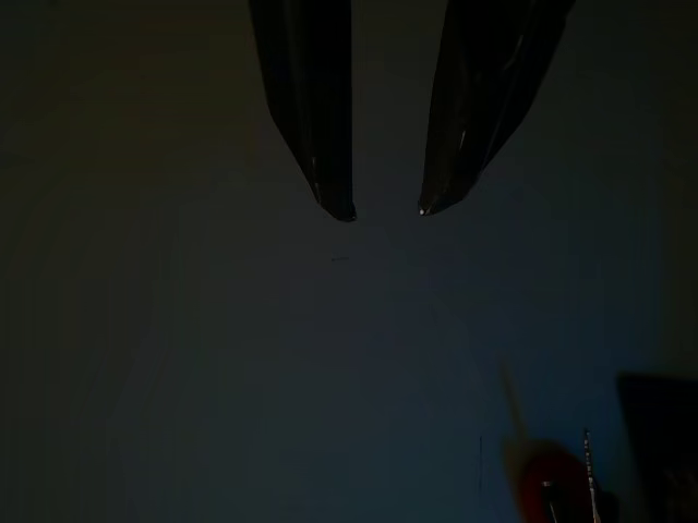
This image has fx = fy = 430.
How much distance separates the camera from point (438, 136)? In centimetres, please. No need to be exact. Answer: Estimated at 9 cm.
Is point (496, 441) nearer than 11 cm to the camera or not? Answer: no
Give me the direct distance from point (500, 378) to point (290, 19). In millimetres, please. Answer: That's roughly 252 mm.
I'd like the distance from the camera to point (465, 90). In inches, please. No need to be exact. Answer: Maybe 3 in.
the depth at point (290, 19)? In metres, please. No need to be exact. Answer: Looks like 0.06 m.
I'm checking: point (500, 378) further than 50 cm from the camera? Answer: no
